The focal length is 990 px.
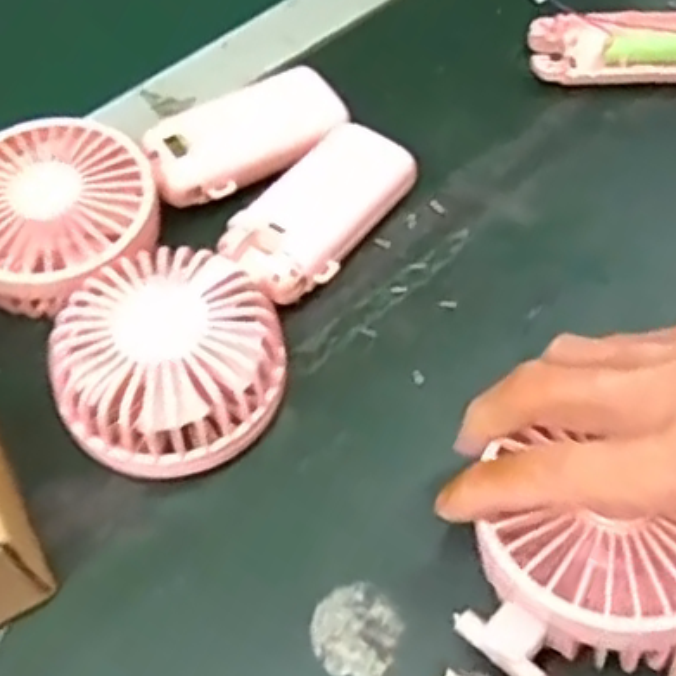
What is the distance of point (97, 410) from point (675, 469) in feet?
0.68

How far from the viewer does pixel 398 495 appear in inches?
15.95

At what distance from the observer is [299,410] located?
41.3 centimetres

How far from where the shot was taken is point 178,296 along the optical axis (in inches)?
15.02

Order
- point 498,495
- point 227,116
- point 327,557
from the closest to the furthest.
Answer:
point 498,495 < point 327,557 < point 227,116

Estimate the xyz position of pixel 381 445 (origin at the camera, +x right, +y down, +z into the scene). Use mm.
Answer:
(18, 43, 409)

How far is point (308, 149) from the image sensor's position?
0.45m

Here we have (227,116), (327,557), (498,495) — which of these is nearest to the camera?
(498,495)

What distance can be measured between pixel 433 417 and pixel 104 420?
0.13 m

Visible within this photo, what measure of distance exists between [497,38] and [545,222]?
0.12m

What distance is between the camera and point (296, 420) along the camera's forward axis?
41.2 cm

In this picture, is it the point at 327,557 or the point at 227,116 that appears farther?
the point at 227,116

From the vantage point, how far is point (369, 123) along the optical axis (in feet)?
1.50

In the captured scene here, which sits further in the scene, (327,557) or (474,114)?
(474,114)

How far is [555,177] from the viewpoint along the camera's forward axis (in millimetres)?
463

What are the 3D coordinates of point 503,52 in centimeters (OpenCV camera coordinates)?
(8.7, -15.0, 50.5)

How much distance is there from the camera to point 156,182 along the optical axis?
1.430 ft

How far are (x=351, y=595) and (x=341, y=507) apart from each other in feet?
0.16

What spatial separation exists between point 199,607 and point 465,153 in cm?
24.2

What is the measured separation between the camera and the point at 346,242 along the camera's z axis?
1.392 feet

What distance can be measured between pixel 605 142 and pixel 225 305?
211 mm

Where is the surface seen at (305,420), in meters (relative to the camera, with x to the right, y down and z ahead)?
(-0.014, 0.033, 0.412)

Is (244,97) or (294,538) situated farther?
(244,97)
